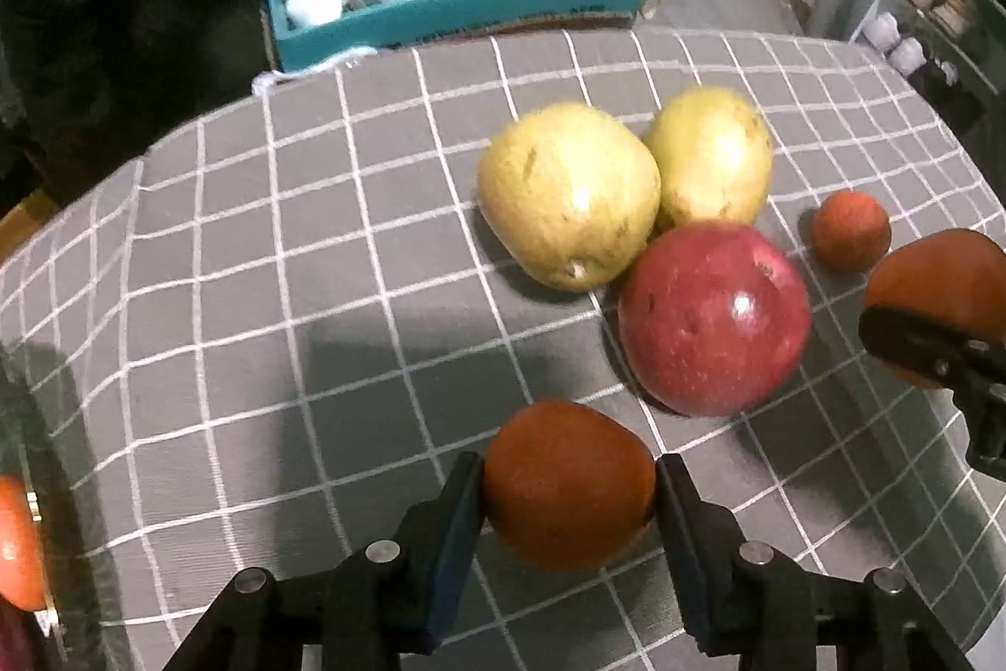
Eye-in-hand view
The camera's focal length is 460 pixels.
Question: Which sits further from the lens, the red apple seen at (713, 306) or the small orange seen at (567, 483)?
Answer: the red apple

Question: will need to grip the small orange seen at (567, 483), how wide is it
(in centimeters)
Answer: 4.1 cm

